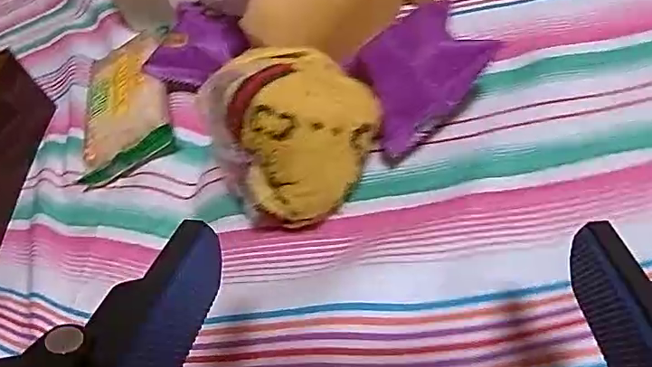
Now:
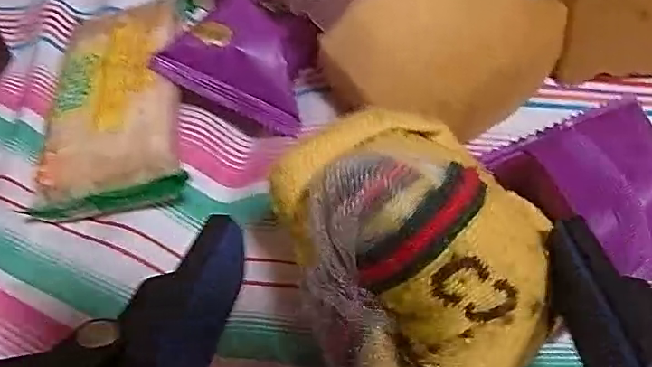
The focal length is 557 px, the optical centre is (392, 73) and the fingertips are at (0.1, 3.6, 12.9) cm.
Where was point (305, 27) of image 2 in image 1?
[234, 20]
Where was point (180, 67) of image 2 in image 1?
[161, 67]
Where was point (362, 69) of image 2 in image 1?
[265, 34]
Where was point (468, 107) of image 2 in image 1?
[332, 38]
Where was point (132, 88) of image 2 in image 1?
[133, 88]
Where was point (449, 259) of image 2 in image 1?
[252, 109]
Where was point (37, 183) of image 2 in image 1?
[85, 162]
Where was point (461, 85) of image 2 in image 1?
[322, 24]
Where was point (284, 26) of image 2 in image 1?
[222, 23]
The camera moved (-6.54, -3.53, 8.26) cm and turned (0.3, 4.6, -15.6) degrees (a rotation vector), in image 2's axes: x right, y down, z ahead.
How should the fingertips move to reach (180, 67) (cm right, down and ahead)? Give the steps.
In image 1: (161, 67)
Lens distortion: too large to triangulate
Depth by eye ≈ 18.3 cm
Right of the camera ≈ -7.3 cm
Down from the camera ≈ -0.2 cm
From the fingertips = (right, down, depth) − fingertips = (-7.3, -0.2, 18.3) − (0.1, 3.6, 12.9) = (-7.4, -3.8, 5.4) cm
Between the fingers? no
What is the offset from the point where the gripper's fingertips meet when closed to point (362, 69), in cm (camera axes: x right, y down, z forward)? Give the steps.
In image 1: (265, 34)
Lens distortion: small
Without the rotation = (265, 34) rotated by (-0.3, -4.6, 15.6) degrees = (233, -3)
Disparity in x = 233 − 362 = -129 px
Pixels from centre = 233 − 392 = -159 px
Depth = (focal length × move right − pixels from centre × move ahead) / disparity = (557 × (-6.54) − (-159) × 8.26) / (-129) = (-3642.78 − (-1313.34)) / (-129) = -2329.44 / (-129) = 18.1 cm
Right of the camera = (x − centre x) × depth / focal length = (362 − 392) × 18.1 / 557 = -1.0 cm
Down from the camera = (y − centre y) × depth / focal length = (69 − 73) × 18.1 / 557 = -0.1 cm
From the fingertips = (right, down, depth) − fingertips = (-1.0, -0.1, 18.1) − (0.1, 3.6, 12.9) = (-1.1, -3.7, 5.2) cm
Between the fingers? no
